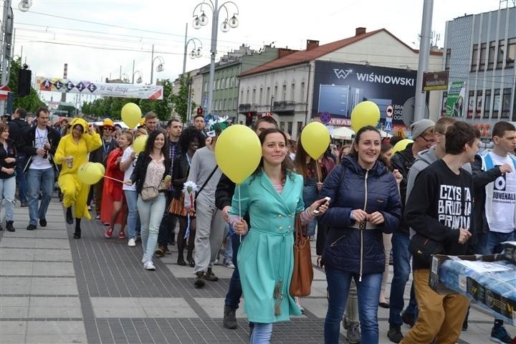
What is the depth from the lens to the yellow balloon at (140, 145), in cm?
1125.4
